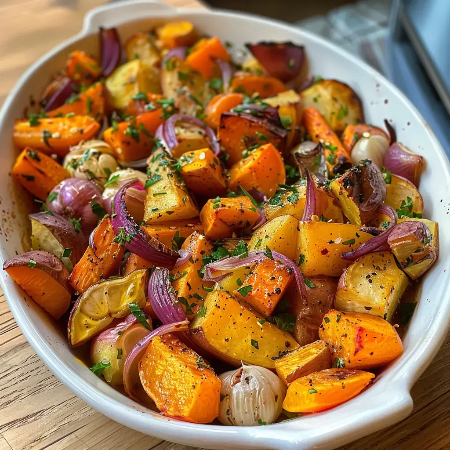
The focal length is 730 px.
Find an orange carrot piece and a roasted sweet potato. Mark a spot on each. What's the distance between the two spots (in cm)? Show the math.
Orange carrot piece: pixel (324, 389), depth ≈ 33.9 cm
Roasted sweet potato: pixel (237, 332), depth ≈ 37.0 cm
Gap across the image ≈ 4.6 cm
Depth gap = 37.0 - 33.9 = 3.1 cm
Straight-line distance = √(gap across the image² + depth gap²) = √(4.6² + 3.1²) = 5.5 cm
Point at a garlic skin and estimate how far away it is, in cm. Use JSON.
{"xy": [250, 397], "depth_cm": 35.1}
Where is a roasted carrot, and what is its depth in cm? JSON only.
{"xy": [54, 133], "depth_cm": 48.7}
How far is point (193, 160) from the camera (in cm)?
43.4
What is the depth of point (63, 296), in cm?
39.7
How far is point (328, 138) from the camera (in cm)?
48.7
